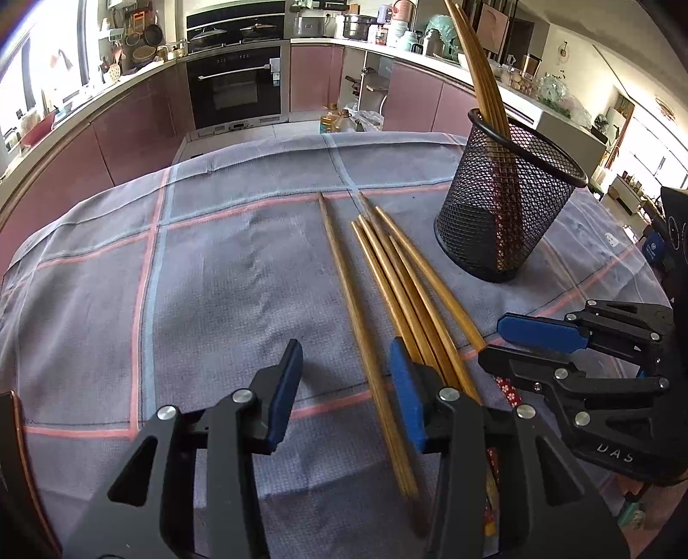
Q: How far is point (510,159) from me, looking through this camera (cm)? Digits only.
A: 12
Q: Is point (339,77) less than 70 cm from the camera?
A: No
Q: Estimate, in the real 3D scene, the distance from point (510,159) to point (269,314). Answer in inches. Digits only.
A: 6
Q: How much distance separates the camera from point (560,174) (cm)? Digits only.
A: 10
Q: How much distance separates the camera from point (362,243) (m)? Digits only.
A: 0.18
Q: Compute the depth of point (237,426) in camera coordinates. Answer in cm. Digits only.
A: 6
